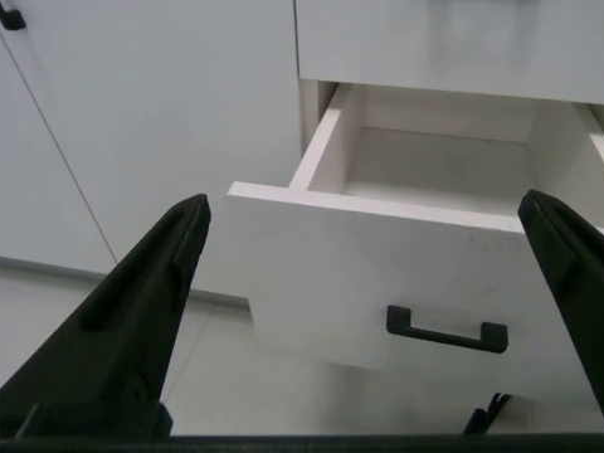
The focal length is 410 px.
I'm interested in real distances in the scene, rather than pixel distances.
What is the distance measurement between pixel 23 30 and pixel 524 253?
63.4cm

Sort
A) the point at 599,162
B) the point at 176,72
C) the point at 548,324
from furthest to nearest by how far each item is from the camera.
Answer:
the point at 176,72
the point at 599,162
the point at 548,324

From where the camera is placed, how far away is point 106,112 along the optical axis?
1.964 feet

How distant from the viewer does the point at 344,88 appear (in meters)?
0.539

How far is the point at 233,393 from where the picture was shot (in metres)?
0.759

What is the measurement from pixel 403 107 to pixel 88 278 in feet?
2.571

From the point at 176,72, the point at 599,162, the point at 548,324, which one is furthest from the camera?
the point at 176,72

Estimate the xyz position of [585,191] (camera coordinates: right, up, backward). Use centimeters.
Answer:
(32.1, 3.9, -43.9)

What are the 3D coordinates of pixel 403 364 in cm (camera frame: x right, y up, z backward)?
(10.4, -14.1, -41.0)

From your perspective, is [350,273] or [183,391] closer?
[350,273]

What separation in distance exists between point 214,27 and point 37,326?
30.00 inches

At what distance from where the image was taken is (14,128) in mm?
670

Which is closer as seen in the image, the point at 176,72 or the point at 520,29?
the point at 520,29

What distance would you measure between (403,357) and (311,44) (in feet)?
1.143

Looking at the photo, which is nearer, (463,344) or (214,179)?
(463,344)

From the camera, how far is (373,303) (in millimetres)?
353

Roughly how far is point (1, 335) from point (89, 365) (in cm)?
103.1

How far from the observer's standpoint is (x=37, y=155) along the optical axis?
2.270 feet

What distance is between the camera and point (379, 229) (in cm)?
29.2

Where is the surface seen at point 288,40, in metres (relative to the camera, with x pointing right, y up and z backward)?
(-0.013, 0.205, -0.463)

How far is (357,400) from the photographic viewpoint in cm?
72.7

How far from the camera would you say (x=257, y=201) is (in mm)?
302

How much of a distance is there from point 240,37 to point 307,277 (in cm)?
29.5
